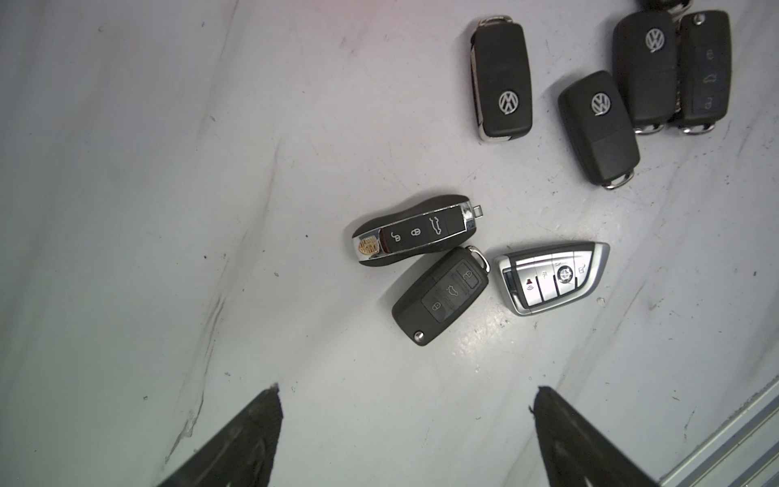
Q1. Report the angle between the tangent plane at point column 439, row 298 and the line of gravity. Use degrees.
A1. Approx. 84°.

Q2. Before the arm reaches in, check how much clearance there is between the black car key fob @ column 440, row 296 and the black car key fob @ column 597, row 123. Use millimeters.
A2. Approx. 80 millimetres.

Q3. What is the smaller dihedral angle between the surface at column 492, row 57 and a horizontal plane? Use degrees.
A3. Approx. 5°.

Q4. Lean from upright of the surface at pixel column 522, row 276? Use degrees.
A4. Approx. 89°.

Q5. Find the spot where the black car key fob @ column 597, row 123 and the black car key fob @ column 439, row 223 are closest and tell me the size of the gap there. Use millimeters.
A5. Approx. 70 millimetres.

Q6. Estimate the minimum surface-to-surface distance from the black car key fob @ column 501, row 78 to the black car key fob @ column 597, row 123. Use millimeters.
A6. Approx. 20 millimetres.

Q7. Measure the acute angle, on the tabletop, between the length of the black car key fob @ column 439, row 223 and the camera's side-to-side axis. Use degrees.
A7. Approx. 14°.

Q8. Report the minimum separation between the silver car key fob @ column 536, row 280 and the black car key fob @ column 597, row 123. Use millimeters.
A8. Approx. 33 millimetres.

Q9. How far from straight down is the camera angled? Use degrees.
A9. Approx. 5°.

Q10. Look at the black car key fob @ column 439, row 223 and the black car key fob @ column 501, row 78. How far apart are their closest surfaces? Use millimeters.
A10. Approx. 35 millimetres.

